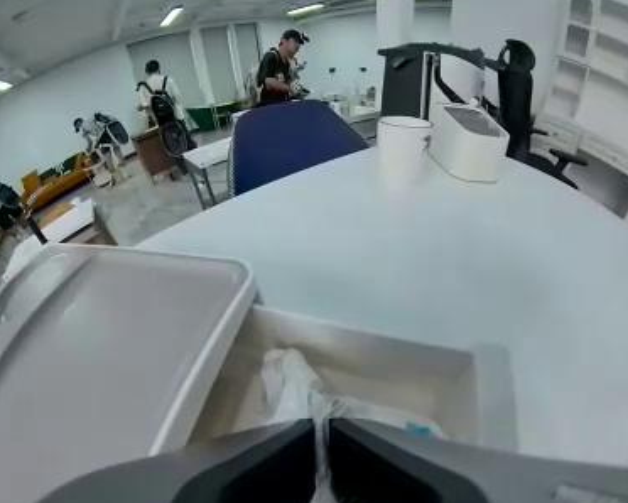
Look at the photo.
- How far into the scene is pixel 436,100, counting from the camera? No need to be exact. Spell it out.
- One thousand five hundred twenty-two millimetres.
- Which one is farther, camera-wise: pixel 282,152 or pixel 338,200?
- Pixel 282,152.
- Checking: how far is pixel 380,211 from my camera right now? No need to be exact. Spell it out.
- Three hundred thirty-seven millimetres.
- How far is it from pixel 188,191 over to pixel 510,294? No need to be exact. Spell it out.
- Three thousand three hundred forty-six millimetres.
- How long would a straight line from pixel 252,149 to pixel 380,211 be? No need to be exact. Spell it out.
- Four hundred twenty-four millimetres.
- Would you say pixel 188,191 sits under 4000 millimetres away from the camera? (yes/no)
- Yes.
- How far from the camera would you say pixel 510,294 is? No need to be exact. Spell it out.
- Two hundred thirteen millimetres.
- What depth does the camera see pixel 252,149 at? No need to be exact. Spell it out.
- Six hundred twenty millimetres.
